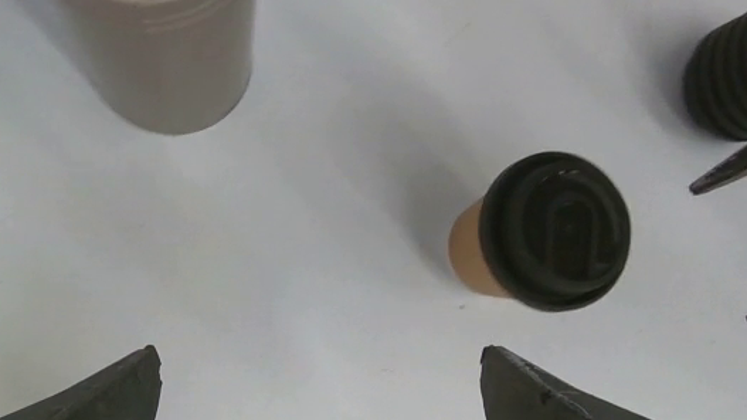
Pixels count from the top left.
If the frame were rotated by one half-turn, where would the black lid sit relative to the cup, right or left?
left
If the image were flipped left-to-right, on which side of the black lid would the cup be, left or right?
right
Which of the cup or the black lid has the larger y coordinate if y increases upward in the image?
the cup
